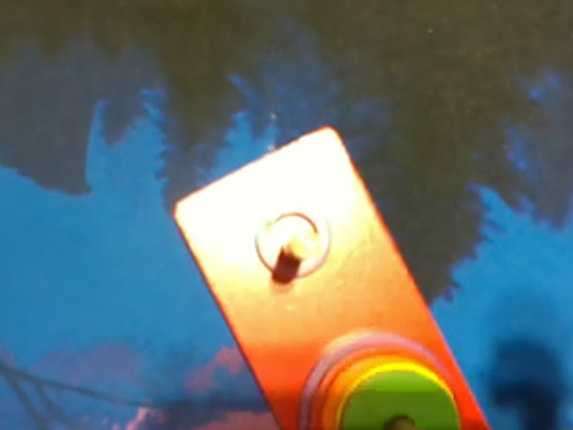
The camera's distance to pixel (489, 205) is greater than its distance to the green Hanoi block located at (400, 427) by 5.7 cm.
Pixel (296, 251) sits 27.1 cm from the camera.
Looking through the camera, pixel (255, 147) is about 29.2 cm away.
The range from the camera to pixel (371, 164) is 29.4 cm.
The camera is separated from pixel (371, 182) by 29.4 cm.
